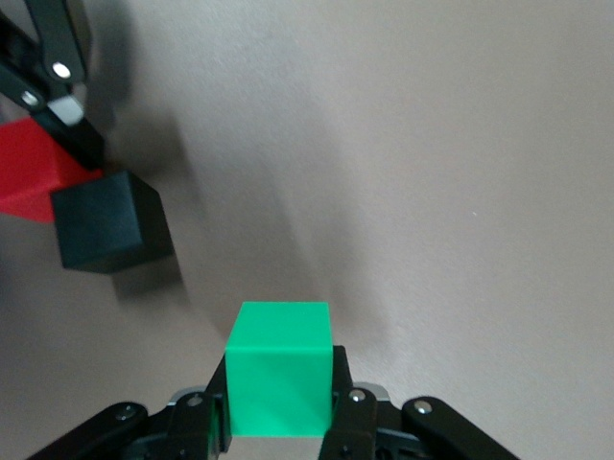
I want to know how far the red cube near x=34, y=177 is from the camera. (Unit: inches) I'd estimate 6.0 inches.
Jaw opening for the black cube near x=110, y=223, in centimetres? The black cube near x=110, y=223: about 4.6 centimetres.
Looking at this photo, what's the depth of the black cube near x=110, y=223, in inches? Around 6.0 inches.
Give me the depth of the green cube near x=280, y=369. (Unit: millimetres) That's 114 millimetres.
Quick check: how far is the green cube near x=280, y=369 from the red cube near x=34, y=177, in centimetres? It's about 12.9 centimetres.
